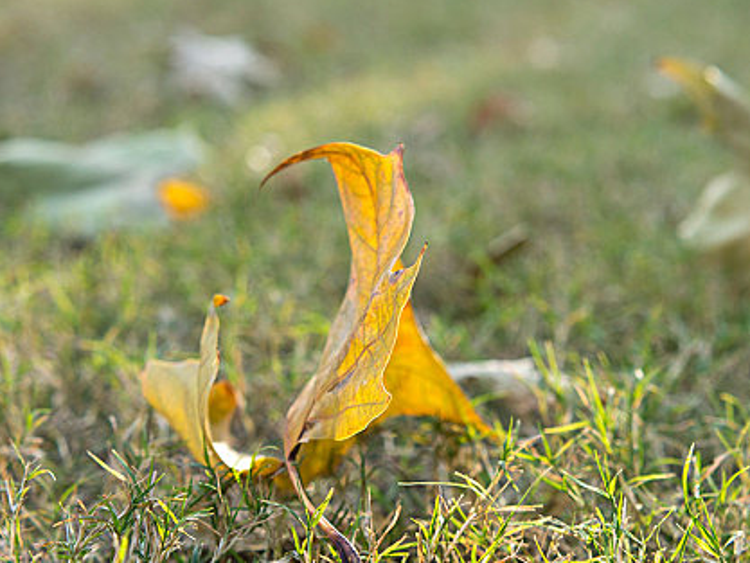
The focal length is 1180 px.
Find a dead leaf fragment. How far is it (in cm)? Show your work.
Location: (373, 317)
Edge pixels: (358, 432), (373, 151)
Size in the image = sqrt((373 - 358)^2 + (432 - 151)^2) = 281 px
Physical size ≈ 9.3 cm
Distance = focal length * physical size / size in the image = 1180 * 9.3 / 281 = 39.1 cm
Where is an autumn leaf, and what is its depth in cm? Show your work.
Location: (202, 403)
Edge pixels: (182, 360), (236, 470)
Size in the image = sqrt((236 - 182)^2 + (470 - 360)^2) = 123 px
Physical size ≈ 4.3 cm
Distance = focal length * physical size / size in the image = 1180 * 4.3 / 123 = 41.3 cm
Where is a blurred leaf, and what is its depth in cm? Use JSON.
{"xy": [94, 178], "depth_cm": 67.2}
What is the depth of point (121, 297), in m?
0.556
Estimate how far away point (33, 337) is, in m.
0.519
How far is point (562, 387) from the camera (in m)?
0.473
